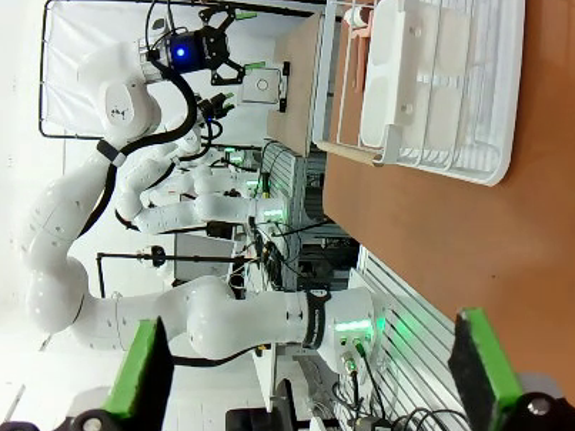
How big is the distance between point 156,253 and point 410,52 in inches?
107.52

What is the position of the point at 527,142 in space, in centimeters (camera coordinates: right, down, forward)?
(25.7, -7.8, 51.0)

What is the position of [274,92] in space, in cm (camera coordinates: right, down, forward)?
(-6.7, -60.9, 250.4)

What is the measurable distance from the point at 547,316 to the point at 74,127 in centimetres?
310.9

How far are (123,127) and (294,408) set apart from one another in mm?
1671

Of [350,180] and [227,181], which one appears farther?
[227,181]

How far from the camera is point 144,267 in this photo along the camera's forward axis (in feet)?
10.967

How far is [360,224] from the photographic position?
1082mm

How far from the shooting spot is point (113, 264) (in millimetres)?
3304

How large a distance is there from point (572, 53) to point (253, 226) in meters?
1.890

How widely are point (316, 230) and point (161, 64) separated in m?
1.134

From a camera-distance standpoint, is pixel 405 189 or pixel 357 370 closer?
pixel 405 189

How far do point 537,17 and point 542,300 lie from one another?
303mm

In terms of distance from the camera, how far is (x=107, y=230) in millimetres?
3263

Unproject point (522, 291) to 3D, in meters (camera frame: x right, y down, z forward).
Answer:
(0.246, 0.082, 0.501)

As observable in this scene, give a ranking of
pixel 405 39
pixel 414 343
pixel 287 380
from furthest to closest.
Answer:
pixel 287 380 → pixel 414 343 → pixel 405 39

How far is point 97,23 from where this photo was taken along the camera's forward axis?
291.0 cm

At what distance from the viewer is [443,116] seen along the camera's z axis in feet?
1.729

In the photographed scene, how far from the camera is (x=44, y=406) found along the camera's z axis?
2.537m

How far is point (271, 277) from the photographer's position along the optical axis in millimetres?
2051

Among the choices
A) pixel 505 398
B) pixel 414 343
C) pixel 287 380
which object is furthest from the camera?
pixel 287 380

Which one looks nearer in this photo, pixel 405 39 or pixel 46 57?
pixel 405 39

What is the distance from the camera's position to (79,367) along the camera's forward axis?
2.907 metres
